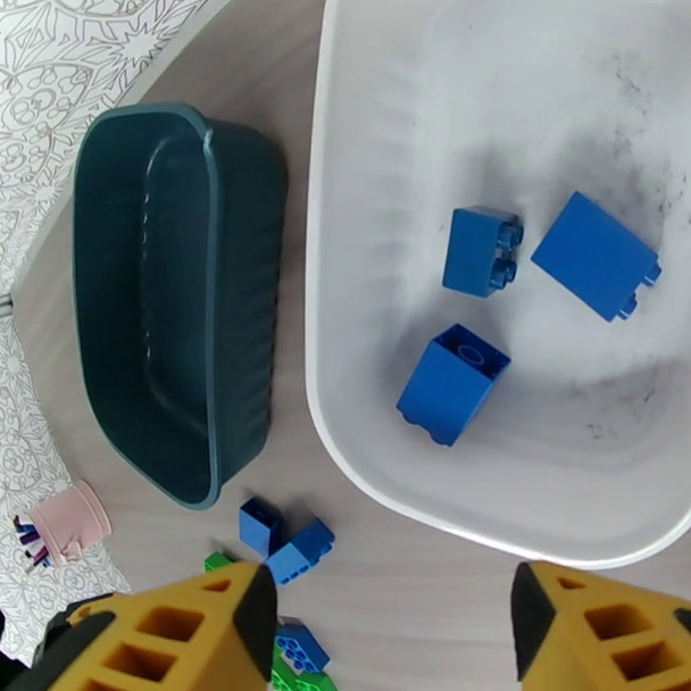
- Give the lateral move that would center the gripper on the white bin near (325, 283). Measure in m. A rough figure will do. Just the number. Positive means right.
= -0.03
- I need to line up with the teal bin near (167, 283). How far sideways (m)? A rough figure will do. Just the number. Use signs: + is right.
= -0.17
- Up or down in the image to point at the white bin near (325, 283)?
= up
- How far ahead of the fingertips is the white bin near (325, 283), measured along the gripper's pointing direction (m)? A rough figure will do. Just the number.
= 0.11
